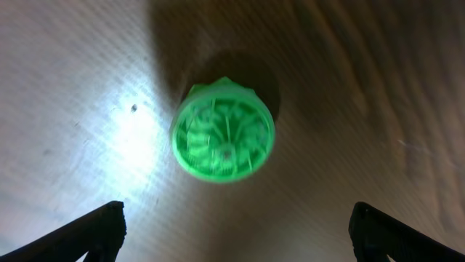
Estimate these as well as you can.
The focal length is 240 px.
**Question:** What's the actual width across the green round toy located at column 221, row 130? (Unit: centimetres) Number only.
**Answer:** 5.2

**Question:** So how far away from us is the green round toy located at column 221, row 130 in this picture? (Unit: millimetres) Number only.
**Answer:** 112

